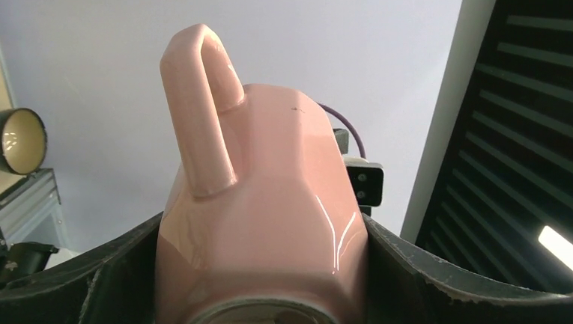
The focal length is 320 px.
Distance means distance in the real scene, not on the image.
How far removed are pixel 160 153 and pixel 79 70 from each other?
242 mm

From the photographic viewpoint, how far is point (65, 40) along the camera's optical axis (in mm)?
653

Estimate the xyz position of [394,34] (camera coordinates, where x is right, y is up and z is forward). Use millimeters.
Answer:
(232, 276, 697)

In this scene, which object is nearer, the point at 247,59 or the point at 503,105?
the point at 247,59

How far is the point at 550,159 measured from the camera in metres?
1.910

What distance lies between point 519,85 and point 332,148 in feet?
8.149

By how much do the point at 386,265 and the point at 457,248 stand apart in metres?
3.070

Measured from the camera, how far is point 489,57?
2.276m

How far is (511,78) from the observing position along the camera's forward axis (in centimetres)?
210.8

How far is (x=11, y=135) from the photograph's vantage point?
54.8 centimetres

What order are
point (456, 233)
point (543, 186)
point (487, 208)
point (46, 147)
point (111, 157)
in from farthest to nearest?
point (456, 233) → point (487, 208) → point (543, 186) → point (111, 157) → point (46, 147)

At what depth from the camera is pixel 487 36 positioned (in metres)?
2.271

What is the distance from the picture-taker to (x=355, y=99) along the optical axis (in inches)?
29.50

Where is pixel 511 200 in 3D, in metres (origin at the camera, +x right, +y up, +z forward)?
(1.543, -0.262, 2.225)

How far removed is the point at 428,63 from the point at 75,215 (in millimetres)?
941

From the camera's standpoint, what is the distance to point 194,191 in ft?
0.335

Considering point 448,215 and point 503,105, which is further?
point 448,215

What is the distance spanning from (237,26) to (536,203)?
2.207 meters

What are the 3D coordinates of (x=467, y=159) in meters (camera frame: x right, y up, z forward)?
(1.411, 0.017, 2.527)

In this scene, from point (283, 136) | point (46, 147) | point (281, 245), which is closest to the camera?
point (281, 245)

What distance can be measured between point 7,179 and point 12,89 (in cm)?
19.8

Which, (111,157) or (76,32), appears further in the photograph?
(111,157)

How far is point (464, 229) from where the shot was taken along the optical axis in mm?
2598
